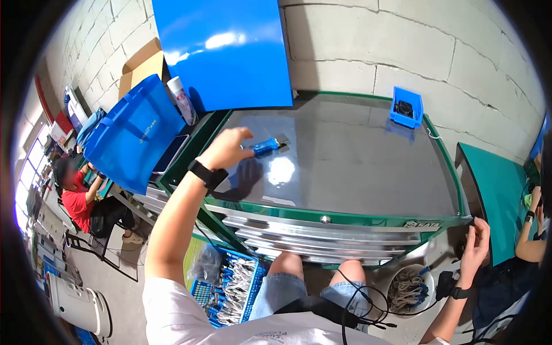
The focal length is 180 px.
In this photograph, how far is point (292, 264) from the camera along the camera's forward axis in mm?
595

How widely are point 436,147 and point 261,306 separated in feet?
2.42

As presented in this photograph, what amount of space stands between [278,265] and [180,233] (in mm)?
456

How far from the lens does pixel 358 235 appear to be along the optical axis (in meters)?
0.42

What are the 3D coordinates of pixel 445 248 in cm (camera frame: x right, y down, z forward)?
(122.5, 56.5, 83.5)

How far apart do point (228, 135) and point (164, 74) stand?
19.71 inches

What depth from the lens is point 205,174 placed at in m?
0.27

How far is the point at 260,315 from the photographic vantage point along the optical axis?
43.5 centimetres

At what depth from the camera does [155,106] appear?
436 millimetres

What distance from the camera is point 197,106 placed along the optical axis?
612mm

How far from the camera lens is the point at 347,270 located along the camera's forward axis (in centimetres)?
54.4

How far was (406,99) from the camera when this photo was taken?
459 mm

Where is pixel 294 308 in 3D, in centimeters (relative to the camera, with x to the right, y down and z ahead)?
(2.3, 34.6, 35.7)

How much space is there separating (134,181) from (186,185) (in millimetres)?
332

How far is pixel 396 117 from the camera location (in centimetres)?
43.5

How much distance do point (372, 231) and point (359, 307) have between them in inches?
11.33

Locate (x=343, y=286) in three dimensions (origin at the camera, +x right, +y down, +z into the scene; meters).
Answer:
(0.201, 0.389, 0.497)
